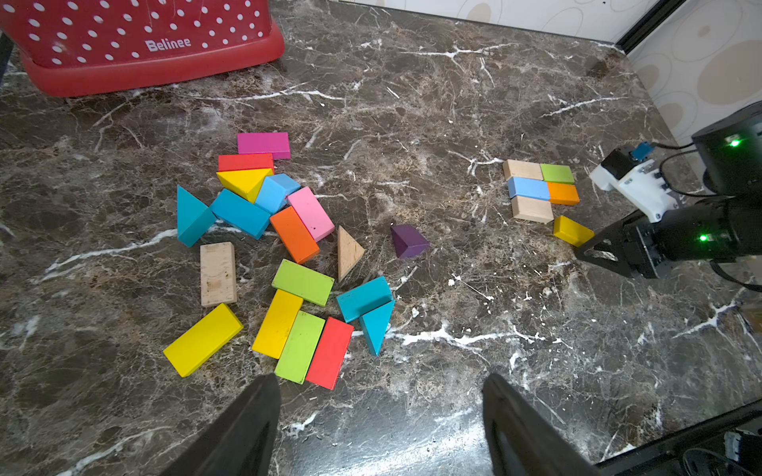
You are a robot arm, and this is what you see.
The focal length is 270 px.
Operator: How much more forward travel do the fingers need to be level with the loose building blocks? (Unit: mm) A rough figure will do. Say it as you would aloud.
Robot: one hundred seventy-five millimetres
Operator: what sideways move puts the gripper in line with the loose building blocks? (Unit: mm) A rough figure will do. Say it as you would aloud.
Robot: left by eighty-one millimetres
